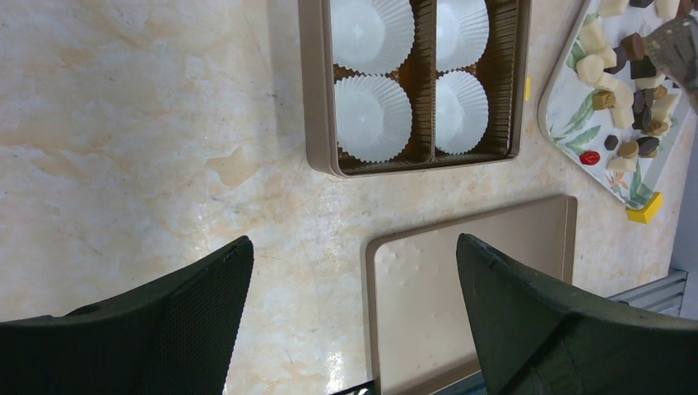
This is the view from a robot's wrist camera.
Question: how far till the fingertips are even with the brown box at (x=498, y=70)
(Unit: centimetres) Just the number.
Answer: 24.1

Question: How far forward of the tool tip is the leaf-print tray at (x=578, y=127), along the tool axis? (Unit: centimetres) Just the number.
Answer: 29.1

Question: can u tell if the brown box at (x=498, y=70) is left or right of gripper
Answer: right

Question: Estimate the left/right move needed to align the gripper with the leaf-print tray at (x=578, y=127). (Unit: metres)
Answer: right by 0.295

